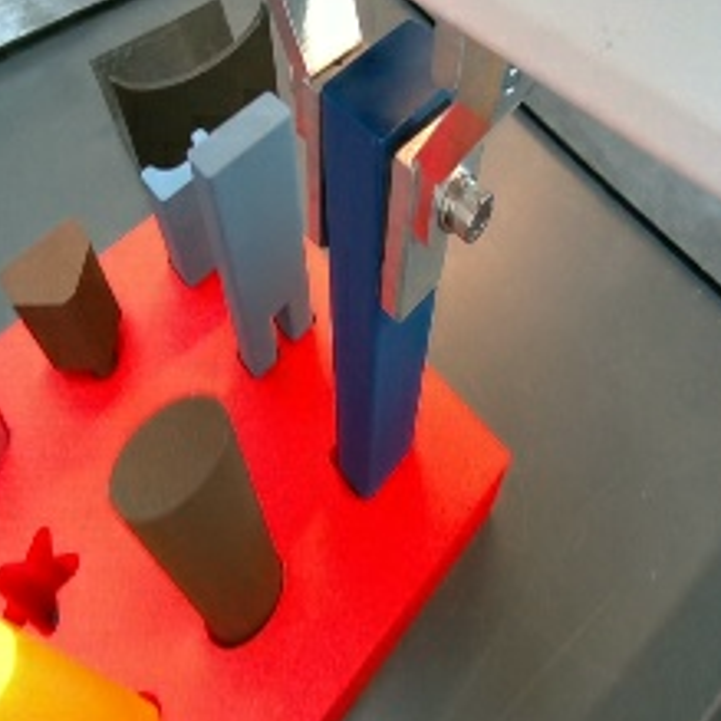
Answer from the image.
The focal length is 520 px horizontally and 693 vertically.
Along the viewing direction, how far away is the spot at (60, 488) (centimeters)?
23.8 cm
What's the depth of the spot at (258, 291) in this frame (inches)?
9.1 in
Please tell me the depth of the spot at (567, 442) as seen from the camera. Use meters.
0.301 m
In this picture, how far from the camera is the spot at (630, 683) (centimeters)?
24.8 cm
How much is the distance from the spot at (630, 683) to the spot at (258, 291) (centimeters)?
22.2 cm
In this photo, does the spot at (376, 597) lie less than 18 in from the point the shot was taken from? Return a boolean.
True
